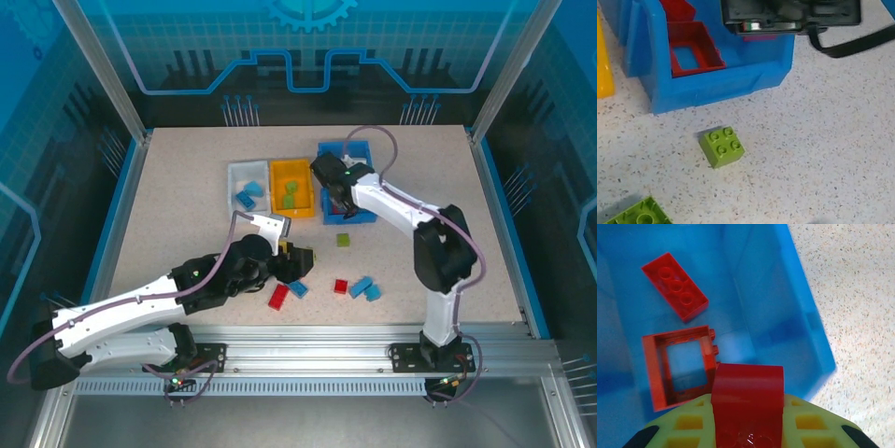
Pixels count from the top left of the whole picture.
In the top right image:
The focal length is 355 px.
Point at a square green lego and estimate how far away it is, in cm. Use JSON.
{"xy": [722, 145], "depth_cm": 35.0}
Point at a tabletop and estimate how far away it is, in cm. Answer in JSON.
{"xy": [885, 147], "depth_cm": 48.8}
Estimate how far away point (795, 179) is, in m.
0.39
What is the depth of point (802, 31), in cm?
24.8
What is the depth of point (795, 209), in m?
0.38
